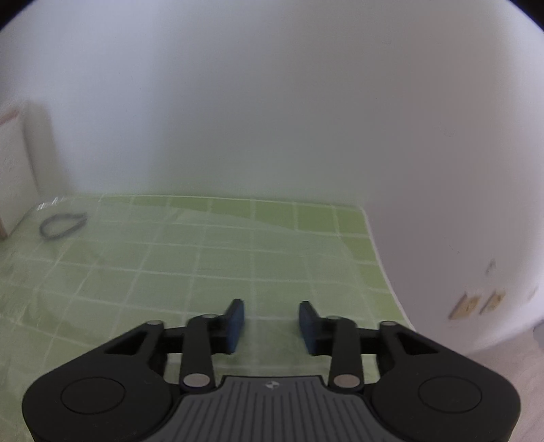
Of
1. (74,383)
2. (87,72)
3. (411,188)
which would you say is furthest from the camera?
(411,188)

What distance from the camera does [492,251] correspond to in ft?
1.349

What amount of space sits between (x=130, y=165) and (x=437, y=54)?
0.446 metres

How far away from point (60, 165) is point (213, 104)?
0.851 ft

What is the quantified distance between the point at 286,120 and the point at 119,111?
0.215 meters

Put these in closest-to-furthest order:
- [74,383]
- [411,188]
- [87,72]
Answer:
[74,383] < [87,72] < [411,188]

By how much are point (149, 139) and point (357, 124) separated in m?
0.263

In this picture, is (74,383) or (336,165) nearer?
(74,383)

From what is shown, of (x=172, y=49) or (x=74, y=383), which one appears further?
(x=172, y=49)

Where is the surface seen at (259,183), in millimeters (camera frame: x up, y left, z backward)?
(77, 18, -319)

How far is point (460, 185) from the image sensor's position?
33.1cm

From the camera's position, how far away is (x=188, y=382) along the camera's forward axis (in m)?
0.054

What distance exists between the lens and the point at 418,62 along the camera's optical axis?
0.231 m

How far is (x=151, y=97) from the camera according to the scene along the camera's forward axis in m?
0.247

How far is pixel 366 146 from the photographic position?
0.298 m

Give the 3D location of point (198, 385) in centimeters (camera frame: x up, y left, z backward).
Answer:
(-3.4, 1.8, -5.3)

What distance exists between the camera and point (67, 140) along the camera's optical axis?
0.847 feet

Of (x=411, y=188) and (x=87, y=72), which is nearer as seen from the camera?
(x=87, y=72)

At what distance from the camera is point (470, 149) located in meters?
0.298

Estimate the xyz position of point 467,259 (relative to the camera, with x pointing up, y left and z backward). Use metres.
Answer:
(-0.034, -0.398, -0.415)

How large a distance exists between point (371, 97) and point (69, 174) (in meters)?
0.438

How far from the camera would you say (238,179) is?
1.033ft

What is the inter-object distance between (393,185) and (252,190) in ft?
0.649
